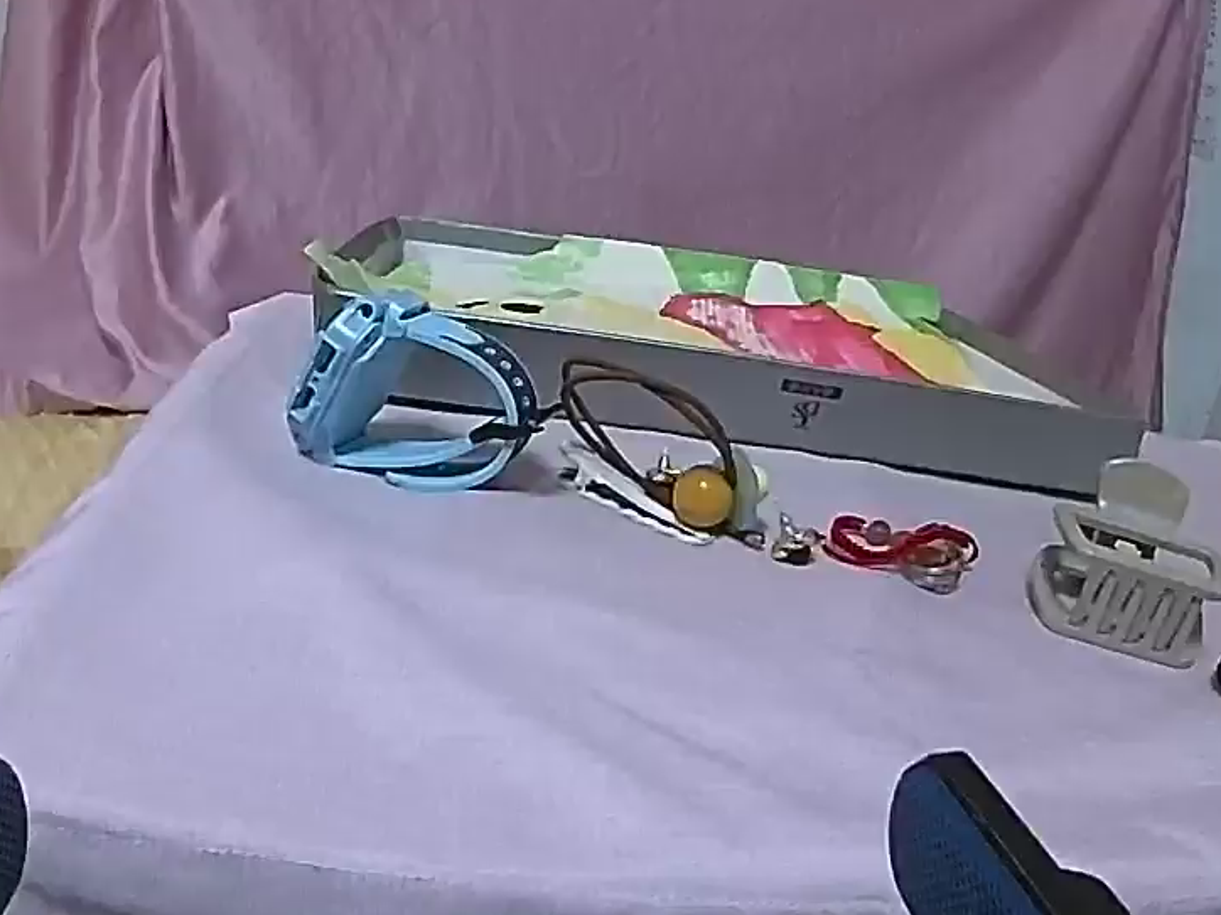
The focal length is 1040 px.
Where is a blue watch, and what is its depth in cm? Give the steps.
Location: (358, 359)
Edge pixels: (310, 354), (520, 447)
Size in the image = sqrt((520 - 310)^2 + (447 - 354)^2) = 230 px
True size ≈ 6.7 cm
Depth = focal length * true size / size in the image = 1040 * 6.7 / 230 = 30.3 cm
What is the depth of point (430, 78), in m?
1.142
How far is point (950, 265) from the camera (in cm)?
119.4
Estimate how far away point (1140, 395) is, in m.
1.252
